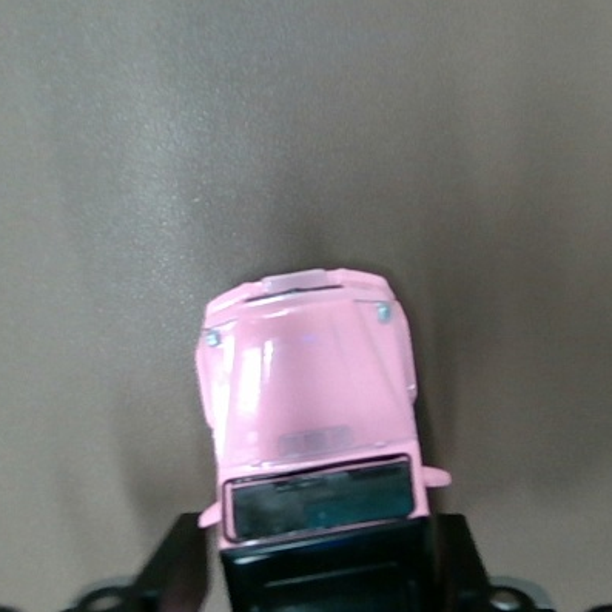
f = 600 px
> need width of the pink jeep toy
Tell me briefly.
About 48 mm across.
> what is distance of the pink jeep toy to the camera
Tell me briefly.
It's roughly 135 mm from the lens.
